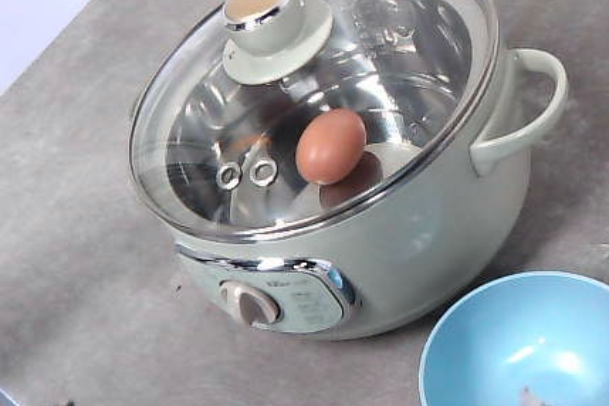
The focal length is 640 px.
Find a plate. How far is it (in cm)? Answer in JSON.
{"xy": [544, 376], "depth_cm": 36.8}
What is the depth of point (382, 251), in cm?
34.6
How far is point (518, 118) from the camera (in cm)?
36.2
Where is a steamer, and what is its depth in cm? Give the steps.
Position in the image: (437, 256)
Edge pixels: (196, 283), (493, 0)
Span in the image = √((493 - 196)² + (283 - 0)²) = 410 px
Physical span ≈ 23.5 cm
Depth = focal length · physical span / span in the image = 640 · 23.5 / 410 = 36.7 cm
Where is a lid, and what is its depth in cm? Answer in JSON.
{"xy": [409, 43], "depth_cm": 42.7}
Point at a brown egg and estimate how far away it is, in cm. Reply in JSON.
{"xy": [331, 146], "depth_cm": 42.6}
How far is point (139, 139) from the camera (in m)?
0.43
